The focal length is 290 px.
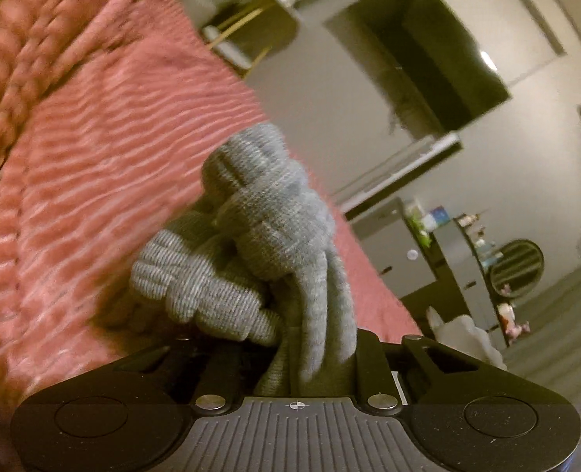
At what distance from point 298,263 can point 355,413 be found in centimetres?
4.2

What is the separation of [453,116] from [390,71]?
0.450m

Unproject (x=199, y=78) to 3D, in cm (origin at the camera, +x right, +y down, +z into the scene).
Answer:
(-11.2, -19.3, 30.9)

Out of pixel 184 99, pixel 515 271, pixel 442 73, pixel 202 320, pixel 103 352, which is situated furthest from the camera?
pixel 515 271

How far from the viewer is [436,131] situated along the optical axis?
150.7 cm

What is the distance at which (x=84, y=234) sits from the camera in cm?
13.1

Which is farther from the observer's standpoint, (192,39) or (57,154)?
(192,39)

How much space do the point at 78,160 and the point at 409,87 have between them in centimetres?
177.2

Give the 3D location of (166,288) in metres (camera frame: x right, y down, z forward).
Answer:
(-0.038, 0.016, 0.083)

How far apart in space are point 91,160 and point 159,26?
25.0 centimetres

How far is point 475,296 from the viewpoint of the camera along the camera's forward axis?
134.6 centimetres

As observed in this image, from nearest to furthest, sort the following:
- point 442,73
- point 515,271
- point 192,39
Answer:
point 192,39 → point 442,73 → point 515,271

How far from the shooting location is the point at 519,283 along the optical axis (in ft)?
5.117

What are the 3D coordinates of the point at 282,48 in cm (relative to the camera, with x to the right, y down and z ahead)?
(-5.9, -117.0, 155.7)

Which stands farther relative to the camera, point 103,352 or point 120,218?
point 120,218

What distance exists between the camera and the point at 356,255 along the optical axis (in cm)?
44.8

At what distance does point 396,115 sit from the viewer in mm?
1559

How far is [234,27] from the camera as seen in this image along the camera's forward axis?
1.202m

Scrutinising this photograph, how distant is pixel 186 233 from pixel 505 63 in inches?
77.86

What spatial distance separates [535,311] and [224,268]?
88.77 inches

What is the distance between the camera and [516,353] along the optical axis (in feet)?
4.326

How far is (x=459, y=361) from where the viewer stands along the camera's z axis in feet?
0.234

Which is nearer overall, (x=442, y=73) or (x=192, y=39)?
(x=192, y=39)
